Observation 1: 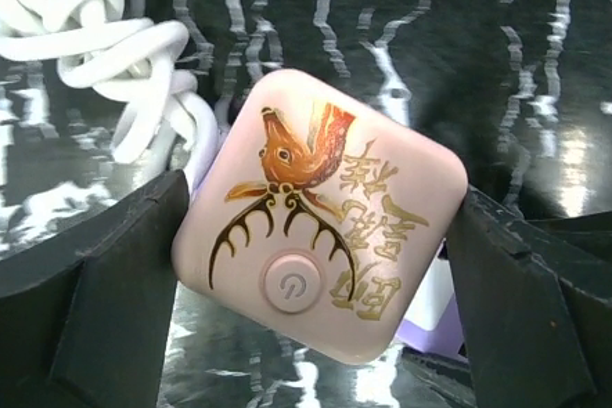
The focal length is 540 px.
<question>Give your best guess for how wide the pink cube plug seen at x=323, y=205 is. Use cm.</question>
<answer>The estimated width of the pink cube plug seen at x=323, y=205 is 5.4 centimeters.</answer>
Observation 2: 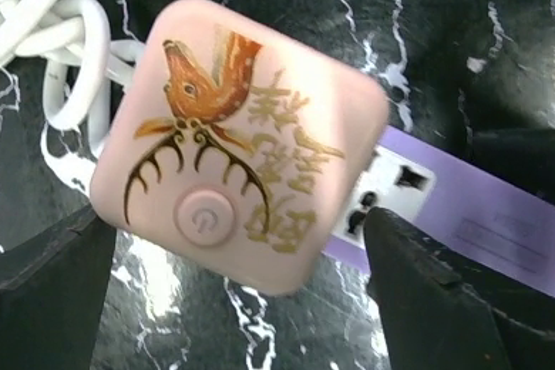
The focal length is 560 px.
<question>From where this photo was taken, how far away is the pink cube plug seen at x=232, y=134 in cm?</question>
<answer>Relative to the camera, the pink cube plug seen at x=232, y=134 sits at a depth of 12.3 centimeters.</answer>
